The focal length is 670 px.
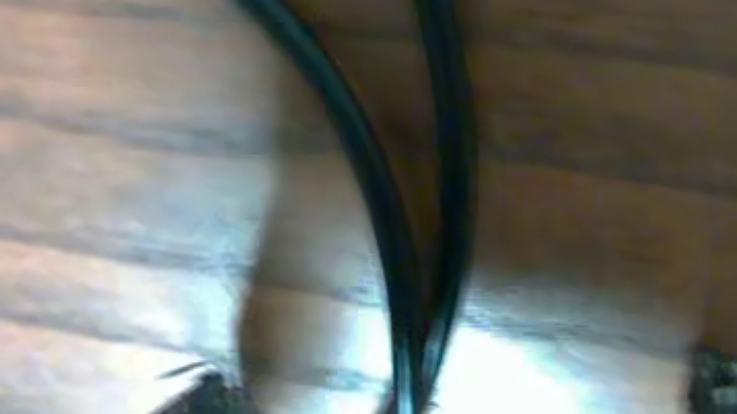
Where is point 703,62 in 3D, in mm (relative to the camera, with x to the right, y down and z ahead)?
(41, -17, 76)

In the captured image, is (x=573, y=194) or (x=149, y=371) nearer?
(x=573, y=194)

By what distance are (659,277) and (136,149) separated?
0.073 meters

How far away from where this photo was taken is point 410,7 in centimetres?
8.1

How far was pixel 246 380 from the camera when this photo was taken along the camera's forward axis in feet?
0.341

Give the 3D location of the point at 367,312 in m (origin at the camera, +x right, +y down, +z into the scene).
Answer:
(0.000, 0.015, 0.096)

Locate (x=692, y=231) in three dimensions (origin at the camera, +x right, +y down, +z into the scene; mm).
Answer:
(43, 3, 83)

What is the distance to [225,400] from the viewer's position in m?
0.105

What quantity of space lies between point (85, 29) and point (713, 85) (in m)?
0.080

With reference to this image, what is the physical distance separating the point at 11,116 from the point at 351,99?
1.89 inches

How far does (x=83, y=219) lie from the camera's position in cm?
10.1

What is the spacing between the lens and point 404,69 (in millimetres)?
84

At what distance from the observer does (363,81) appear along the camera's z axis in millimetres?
86

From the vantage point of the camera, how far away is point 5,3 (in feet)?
0.302

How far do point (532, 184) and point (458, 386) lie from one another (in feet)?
0.106

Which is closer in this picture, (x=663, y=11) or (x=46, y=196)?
(x=663, y=11)

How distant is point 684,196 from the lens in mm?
82

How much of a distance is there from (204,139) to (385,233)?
0.027 metres

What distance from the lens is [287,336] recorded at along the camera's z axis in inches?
3.95

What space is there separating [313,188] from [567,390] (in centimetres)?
4.6
